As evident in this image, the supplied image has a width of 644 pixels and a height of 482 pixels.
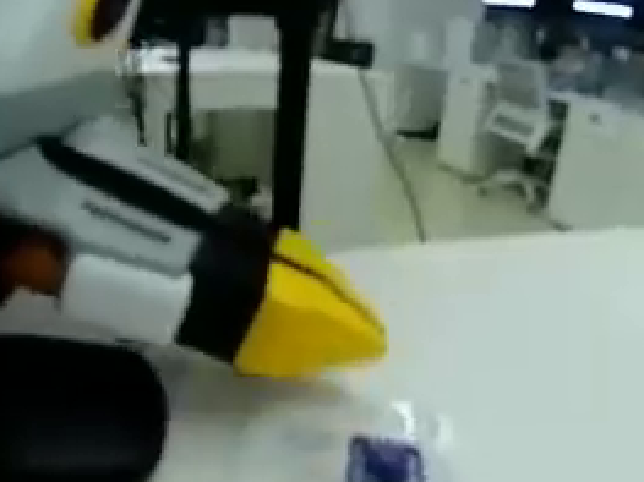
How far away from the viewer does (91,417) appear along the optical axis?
12.9cm

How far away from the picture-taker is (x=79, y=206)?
5.04 inches

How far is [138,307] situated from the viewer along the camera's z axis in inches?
4.98

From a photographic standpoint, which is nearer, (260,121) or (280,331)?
(280,331)

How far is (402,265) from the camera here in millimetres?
290

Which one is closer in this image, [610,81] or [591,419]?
[591,419]

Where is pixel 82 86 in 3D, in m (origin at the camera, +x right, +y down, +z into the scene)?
(-0.073, -0.048, 0.139)

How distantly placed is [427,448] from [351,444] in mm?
25

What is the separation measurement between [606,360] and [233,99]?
1.57 metres

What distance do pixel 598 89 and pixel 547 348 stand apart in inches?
192.19

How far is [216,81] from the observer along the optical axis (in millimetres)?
1574

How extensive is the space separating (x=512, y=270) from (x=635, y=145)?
2351mm

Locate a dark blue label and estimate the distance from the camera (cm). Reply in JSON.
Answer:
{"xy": [385, 466], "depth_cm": 14.9}

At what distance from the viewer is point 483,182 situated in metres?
3.31

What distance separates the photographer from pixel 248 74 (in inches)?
63.04

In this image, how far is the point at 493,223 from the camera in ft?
8.62

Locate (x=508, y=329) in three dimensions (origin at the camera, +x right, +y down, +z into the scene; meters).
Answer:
(0.088, 0.041, 0.230)

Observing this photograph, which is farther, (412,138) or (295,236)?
(412,138)
